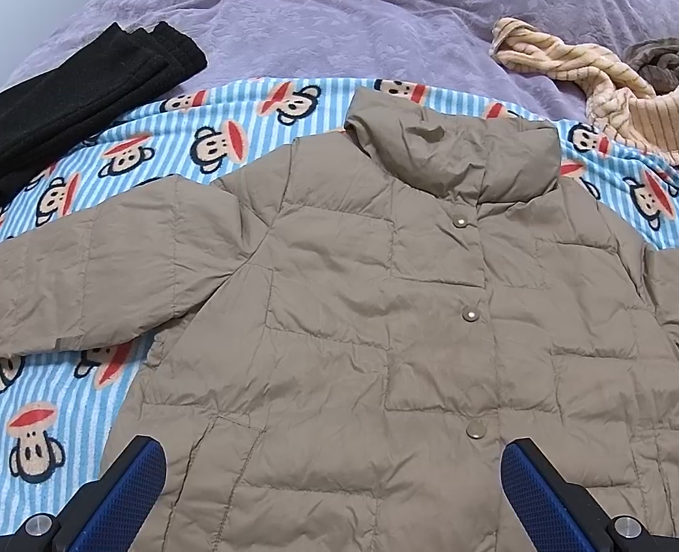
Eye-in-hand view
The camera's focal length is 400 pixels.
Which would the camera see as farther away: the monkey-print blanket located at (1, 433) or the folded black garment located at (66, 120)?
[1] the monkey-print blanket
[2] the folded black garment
[2]

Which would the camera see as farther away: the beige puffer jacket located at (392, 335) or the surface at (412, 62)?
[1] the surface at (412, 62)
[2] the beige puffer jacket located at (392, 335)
[1]

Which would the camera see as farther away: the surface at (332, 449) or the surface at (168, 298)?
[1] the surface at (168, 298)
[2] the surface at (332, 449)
[1]

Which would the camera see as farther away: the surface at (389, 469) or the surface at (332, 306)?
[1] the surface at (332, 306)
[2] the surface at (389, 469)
[1]

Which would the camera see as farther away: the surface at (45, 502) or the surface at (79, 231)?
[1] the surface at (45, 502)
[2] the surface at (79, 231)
[2]

